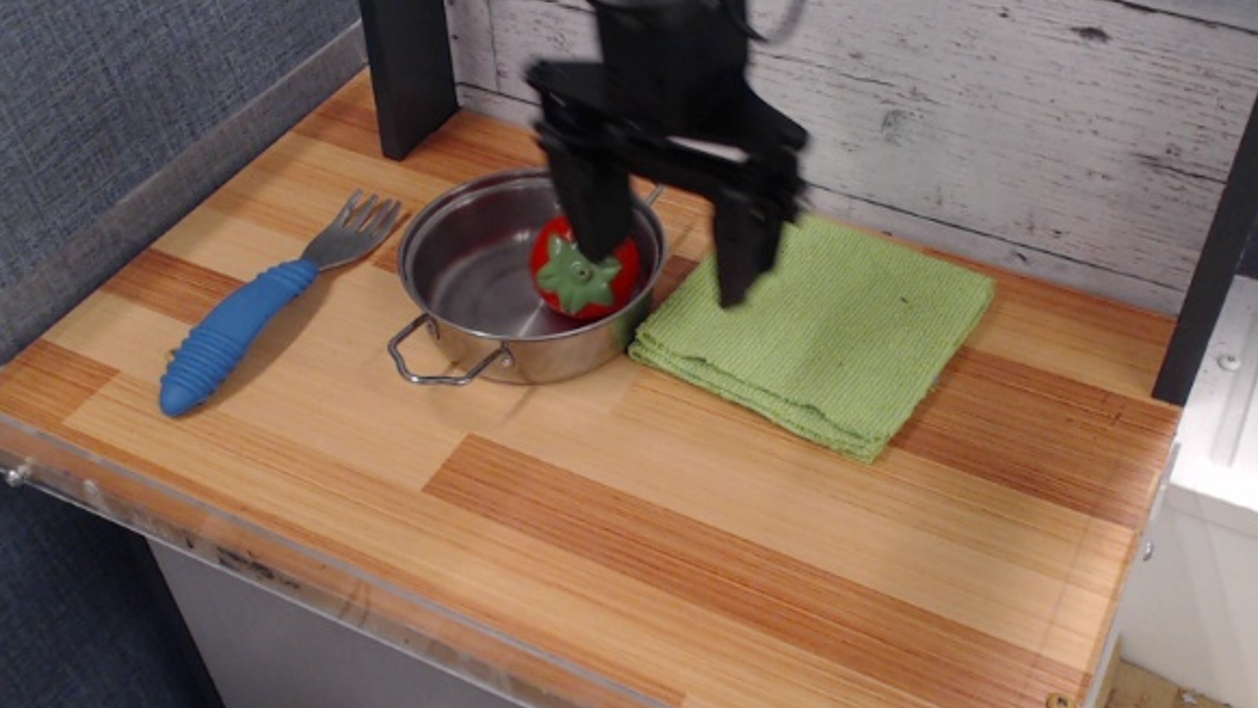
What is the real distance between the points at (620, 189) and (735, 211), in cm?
7.0
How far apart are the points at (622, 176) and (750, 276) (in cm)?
6.7
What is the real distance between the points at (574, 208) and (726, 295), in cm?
6.1
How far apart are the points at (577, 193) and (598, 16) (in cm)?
6.9
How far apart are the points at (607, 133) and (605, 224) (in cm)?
3.6
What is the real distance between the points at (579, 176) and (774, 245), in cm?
6.9
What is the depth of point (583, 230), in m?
0.454
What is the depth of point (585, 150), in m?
0.435
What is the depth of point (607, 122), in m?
0.441
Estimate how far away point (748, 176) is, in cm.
40.5
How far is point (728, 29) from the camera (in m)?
0.408
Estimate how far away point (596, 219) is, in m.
0.455
